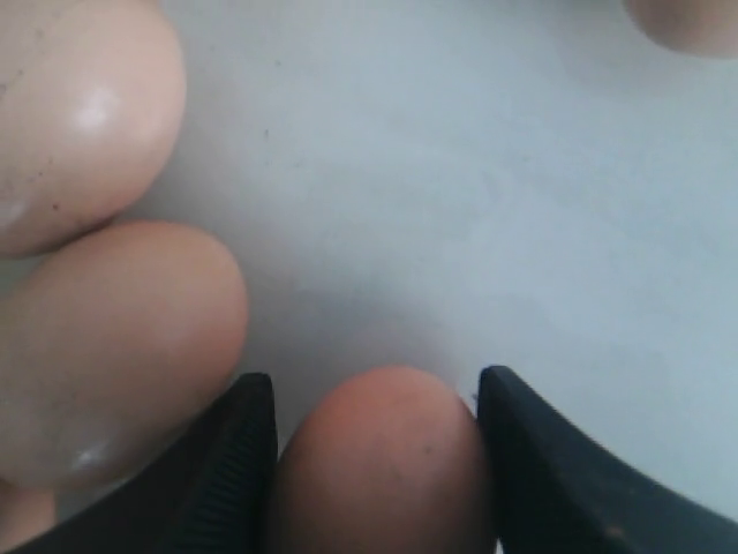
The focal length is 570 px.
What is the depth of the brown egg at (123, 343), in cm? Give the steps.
True span ≈ 4.2 cm
Opposite edges: (123, 224), (123, 474)
Apparent span = 474 − 224 = 250 px
Distance = focal length × true span ÷ apparent span = 570 × 4.2 ÷ 250 = 9.6 cm
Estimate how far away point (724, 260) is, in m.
0.127
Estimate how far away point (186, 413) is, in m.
0.095
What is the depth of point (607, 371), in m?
0.132
